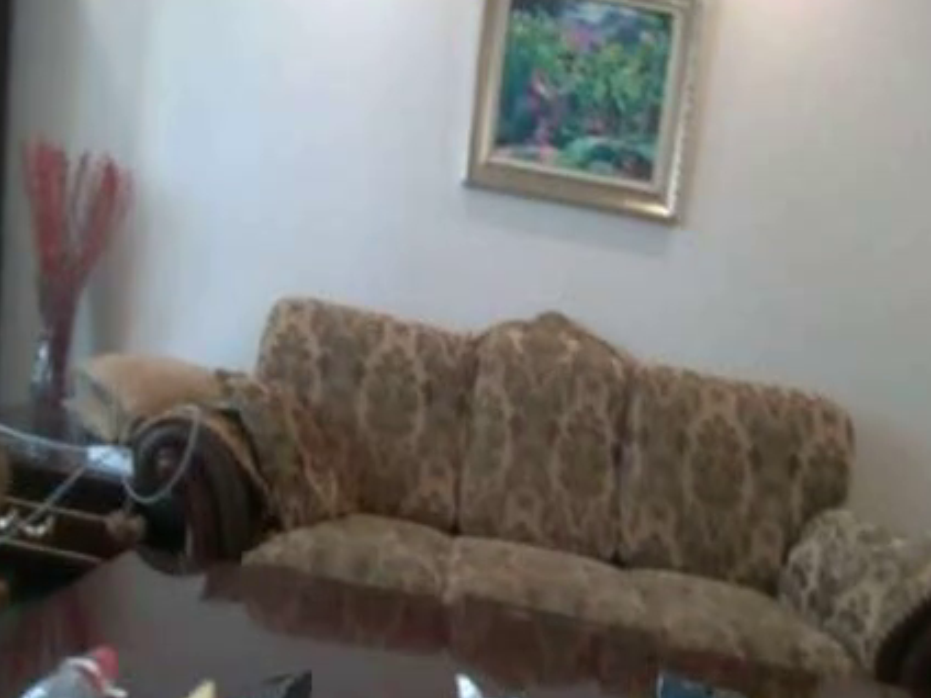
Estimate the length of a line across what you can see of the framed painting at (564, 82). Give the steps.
Real size ≈ 78.9 cm
Edges: (479, 73), (693, 97)
Size in pixels = √((693 - 479)² + (97 - 73)²) = 215 px
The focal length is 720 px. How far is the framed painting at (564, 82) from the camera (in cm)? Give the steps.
Distance from the camera = focal length · real size / size in pixels = 720 · 78.9 / 215 = 264.2 cm
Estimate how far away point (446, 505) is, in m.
2.41
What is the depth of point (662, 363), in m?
2.70
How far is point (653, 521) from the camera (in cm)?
237.3
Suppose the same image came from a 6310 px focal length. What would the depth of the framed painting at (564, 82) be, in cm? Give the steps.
Distance from the camera = focal length · real size / size in pixels = 6310 · 78.9 / 215 = 2315.6 cm
